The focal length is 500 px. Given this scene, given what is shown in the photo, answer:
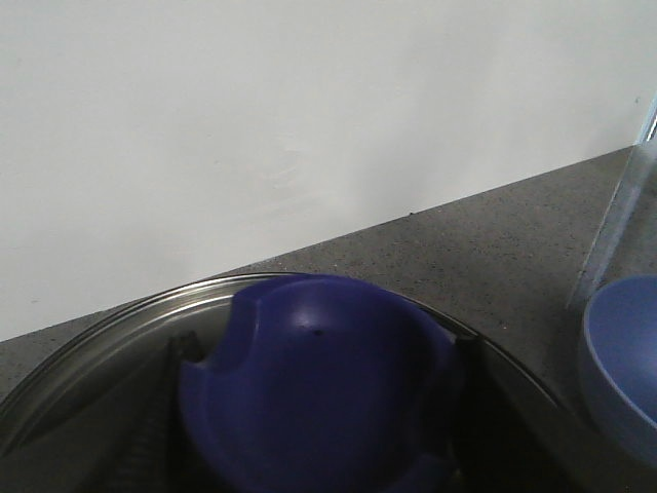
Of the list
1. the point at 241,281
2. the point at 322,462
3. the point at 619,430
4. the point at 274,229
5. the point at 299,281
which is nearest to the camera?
the point at 322,462

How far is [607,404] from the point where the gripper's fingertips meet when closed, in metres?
0.226

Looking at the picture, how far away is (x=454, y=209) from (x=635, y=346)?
0.740ft

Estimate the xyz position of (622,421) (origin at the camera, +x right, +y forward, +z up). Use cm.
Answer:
(14.9, 26.0, -9.9)

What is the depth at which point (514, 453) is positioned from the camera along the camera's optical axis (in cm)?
8.1

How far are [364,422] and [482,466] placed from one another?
0.023m

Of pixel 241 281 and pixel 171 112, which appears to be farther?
pixel 171 112

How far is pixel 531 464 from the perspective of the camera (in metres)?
0.075

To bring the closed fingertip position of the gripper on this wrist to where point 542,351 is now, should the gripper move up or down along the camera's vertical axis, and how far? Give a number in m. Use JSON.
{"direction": "down", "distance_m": 0.058}

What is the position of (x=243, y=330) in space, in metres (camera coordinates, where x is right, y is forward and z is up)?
(-0.019, 0.110, -0.023)

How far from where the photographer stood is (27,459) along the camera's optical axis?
0.065 meters

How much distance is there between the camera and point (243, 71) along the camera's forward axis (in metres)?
0.337

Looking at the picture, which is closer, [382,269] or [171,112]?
[171,112]

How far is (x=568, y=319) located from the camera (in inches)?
15.77

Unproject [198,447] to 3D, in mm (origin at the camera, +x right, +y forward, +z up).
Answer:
(-23, 89, -39)

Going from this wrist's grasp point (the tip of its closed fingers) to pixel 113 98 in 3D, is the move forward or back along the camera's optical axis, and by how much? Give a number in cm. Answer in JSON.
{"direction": "forward", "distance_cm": 18.9}

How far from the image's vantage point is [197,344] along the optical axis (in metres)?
0.104

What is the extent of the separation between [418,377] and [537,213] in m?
0.458

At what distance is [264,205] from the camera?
0.408 metres

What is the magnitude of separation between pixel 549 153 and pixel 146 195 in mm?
440

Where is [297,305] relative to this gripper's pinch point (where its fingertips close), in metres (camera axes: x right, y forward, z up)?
(-0.007, 0.002, 0.014)

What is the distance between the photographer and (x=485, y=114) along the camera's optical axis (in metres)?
0.481

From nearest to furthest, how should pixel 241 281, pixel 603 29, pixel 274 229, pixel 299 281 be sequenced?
pixel 299 281 < pixel 241 281 < pixel 274 229 < pixel 603 29

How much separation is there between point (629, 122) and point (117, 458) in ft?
2.290

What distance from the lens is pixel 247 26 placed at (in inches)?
12.73

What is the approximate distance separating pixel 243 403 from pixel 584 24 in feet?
1.666

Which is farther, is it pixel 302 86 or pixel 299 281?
pixel 302 86
